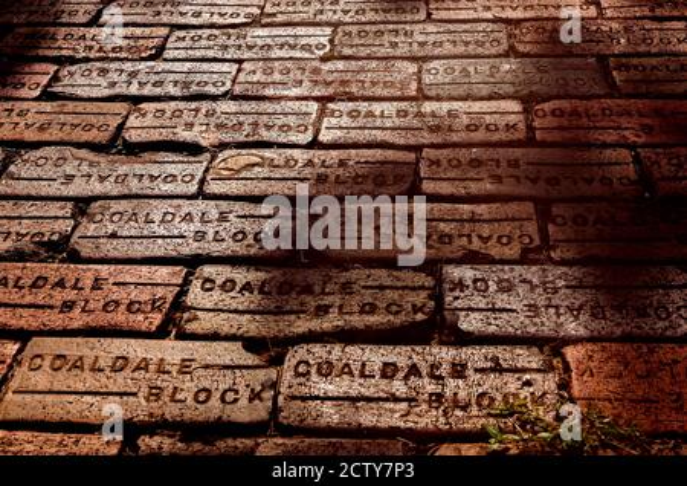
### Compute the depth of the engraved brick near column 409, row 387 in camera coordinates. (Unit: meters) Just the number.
0.676

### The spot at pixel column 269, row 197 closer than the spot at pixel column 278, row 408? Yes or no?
no

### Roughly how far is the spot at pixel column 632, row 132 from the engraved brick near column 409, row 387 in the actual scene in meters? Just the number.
0.379

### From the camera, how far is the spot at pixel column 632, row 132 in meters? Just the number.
0.867

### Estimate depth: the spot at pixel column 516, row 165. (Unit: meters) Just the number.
0.841

